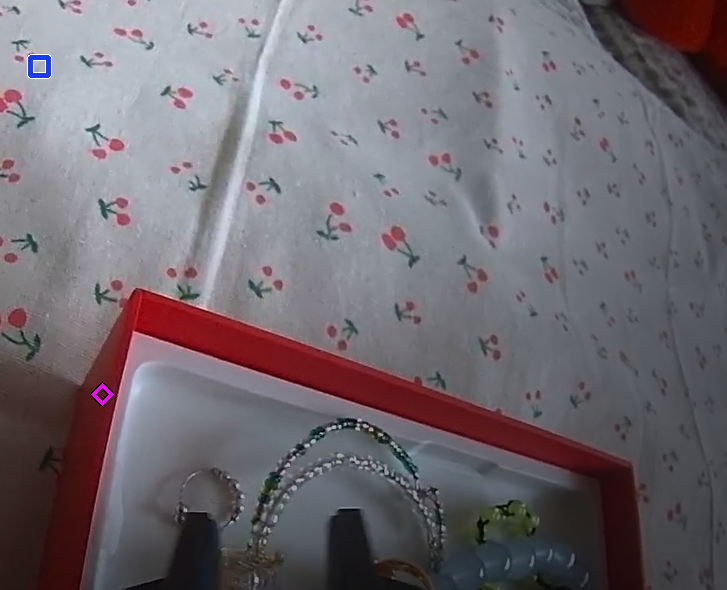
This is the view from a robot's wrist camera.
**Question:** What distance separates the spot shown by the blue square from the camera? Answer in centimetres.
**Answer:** 21.4 cm

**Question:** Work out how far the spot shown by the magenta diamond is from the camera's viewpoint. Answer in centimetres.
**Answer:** 13.2 cm

